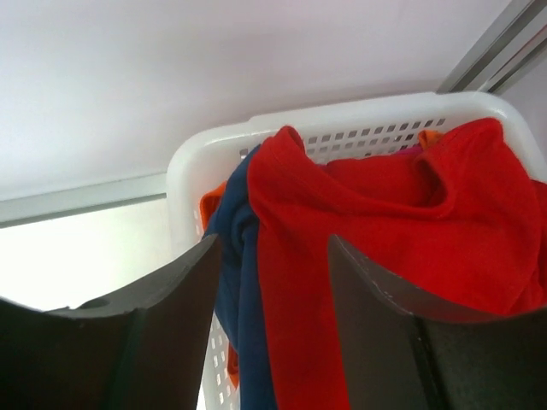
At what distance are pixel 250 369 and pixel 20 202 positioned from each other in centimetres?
28.4

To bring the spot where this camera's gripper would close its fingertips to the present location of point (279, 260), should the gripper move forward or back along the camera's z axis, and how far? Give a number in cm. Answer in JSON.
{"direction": "forward", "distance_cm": 3.6}

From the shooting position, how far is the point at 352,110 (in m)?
0.24

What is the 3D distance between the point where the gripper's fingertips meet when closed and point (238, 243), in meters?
0.07

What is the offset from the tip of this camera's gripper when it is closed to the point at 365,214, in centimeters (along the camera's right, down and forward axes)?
(5.1, -1.5, 3.4)

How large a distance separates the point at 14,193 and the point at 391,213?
0.34 m

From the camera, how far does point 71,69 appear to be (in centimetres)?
19.1

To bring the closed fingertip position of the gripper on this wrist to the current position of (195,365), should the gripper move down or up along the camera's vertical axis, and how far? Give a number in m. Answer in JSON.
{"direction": "down", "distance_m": 0.034}

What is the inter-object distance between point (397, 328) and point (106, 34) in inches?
7.64

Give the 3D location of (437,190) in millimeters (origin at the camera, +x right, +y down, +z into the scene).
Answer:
(103, -12, 210)

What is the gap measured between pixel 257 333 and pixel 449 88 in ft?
0.83

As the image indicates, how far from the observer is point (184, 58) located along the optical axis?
7.90 inches

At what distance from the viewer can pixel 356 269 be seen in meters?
0.11

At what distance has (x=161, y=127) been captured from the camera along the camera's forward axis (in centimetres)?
26.5

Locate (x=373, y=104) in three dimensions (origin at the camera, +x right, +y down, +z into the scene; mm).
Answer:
(72, -76, 242)

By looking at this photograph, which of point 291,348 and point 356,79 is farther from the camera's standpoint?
point 356,79

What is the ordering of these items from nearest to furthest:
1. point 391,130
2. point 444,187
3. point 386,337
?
1. point 386,337
2. point 444,187
3. point 391,130

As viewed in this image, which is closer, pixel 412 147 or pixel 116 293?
pixel 116 293

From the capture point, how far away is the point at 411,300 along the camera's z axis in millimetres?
82

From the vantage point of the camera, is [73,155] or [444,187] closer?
[444,187]

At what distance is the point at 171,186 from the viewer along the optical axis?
0.704ft

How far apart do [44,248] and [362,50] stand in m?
0.32

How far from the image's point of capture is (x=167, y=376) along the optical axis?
0.08 m

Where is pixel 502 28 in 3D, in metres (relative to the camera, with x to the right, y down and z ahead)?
(0.157, -0.125, 0.228)

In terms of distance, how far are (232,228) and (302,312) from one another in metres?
0.07

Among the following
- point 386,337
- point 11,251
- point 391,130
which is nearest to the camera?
point 386,337

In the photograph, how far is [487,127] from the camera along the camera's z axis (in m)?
0.22
